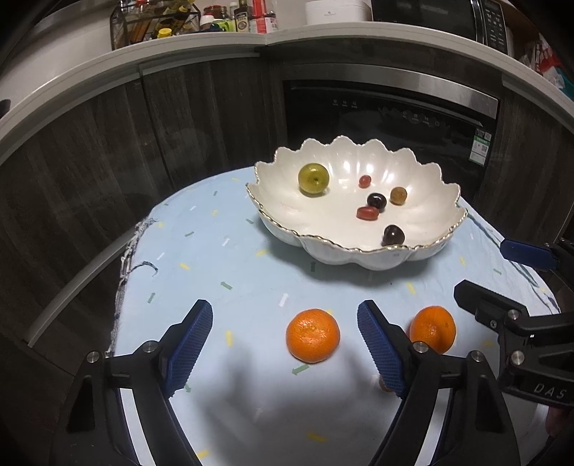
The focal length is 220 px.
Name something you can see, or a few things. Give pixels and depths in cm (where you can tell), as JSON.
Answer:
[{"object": "white scalloped bowl", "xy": [315, 248], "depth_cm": 18.7}, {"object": "black built-in appliance", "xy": [387, 114], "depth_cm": 43.1}, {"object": "rack", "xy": [154, 22]}, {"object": "light blue patterned cloth", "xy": [215, 251], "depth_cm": 27.4}, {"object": "green fruit", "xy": [313, 179], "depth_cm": 31.3}]

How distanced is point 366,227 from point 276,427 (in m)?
0.249

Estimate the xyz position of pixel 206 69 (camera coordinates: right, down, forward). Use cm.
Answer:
(-18.6, -42.0, 38.1)

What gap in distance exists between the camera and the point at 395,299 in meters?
0.200

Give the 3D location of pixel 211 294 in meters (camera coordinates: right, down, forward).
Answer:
(-0.078, 0.055, 0.226)

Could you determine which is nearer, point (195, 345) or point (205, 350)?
point (195, 345)

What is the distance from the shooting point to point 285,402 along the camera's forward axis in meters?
0.143

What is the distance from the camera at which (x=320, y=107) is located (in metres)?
0.528

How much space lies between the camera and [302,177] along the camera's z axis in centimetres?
31.8

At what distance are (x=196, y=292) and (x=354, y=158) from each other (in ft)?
1.082

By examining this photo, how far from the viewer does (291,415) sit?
134mm

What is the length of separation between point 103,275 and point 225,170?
0.427 meters

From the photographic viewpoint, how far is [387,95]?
39.9cm

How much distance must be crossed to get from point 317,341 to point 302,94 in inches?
24.85

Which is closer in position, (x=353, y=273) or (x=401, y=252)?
(x=401, y=252)

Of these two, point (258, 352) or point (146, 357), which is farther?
point (258, 352)

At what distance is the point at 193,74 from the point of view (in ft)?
1.198

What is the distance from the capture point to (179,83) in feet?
1.165
